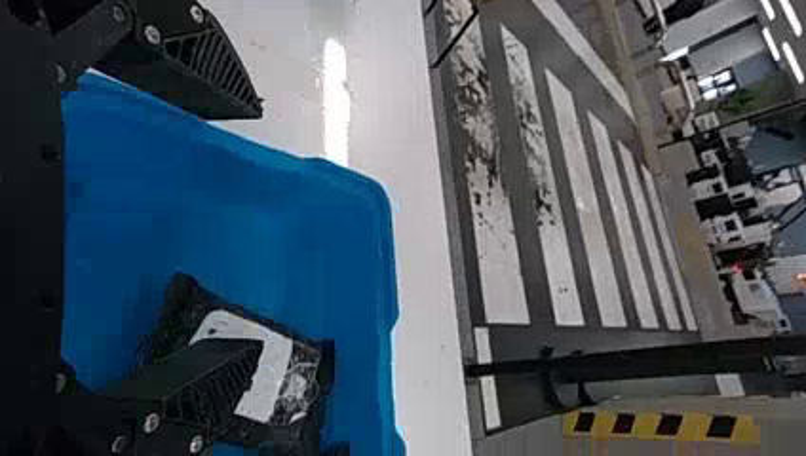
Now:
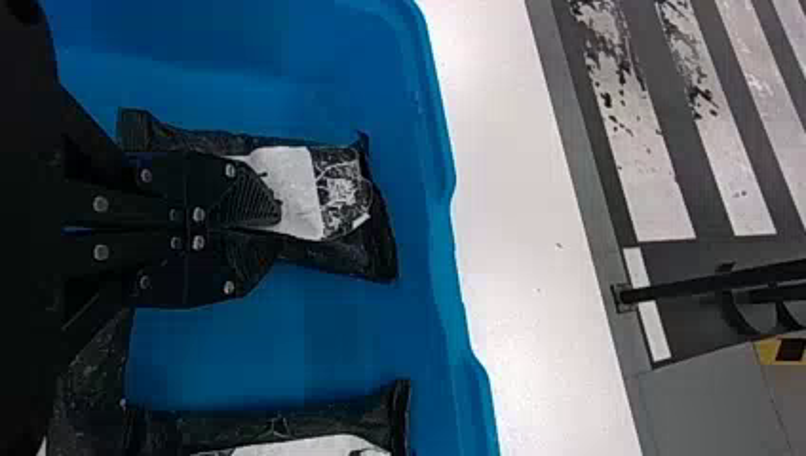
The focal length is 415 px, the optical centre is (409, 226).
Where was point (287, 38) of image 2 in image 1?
[296, 197]
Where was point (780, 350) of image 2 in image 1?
[577, 422]
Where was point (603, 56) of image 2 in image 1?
[479, 161]
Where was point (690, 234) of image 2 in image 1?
[526, 320]
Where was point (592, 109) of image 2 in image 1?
[465, 203]
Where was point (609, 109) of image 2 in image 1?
[478, 206]
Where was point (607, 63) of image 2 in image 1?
[481, 168]
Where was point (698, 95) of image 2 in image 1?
[542, 207]
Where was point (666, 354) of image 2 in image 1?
[497, 422]
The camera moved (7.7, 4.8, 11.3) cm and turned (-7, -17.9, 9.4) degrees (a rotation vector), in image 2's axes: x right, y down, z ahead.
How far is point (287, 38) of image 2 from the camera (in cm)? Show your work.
Match in image 1: (296, 197)
Lens distortion: small
Corrected for the turn = (296, 197) rotated by (7, 17.9, -9.4) degrees = (420, 155)
Shift in x = 420 - 287 = 133 px
Pixels from centre = 420 - 409 = 11 px
Depth = (focal length · move right - pixels from centre · move ahead) / shift = (415 · 7.7 - 11 · 11.3) / 133 = (3195.5 - 124.3) / 133 = 3071.2 / 133 = 23.1 cm
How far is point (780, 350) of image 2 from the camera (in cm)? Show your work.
Match in image 1: (577, 422)
Lens distortion: small
Corrected for the turn = (577, 422) rotated by (7, 17.9, -9.4) degrees = (775, 352)
Shift in x = 775 - 780 = -5 px, too small to triangulate
Depth ≈ 161.5 cm
